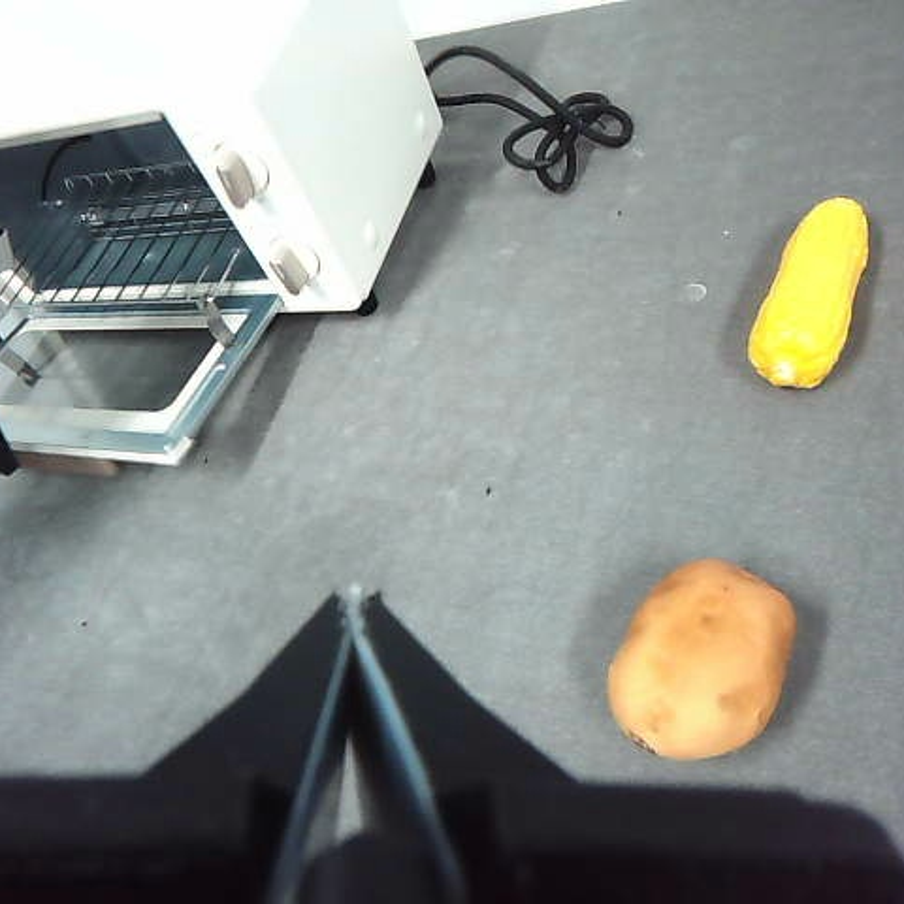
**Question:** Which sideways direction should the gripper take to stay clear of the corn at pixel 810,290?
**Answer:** Left

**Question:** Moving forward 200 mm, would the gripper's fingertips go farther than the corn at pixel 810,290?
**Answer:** No

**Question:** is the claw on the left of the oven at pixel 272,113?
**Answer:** No

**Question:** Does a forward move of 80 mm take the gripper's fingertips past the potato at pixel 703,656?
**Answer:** No

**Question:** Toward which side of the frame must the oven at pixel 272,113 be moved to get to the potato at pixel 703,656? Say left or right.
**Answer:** Right

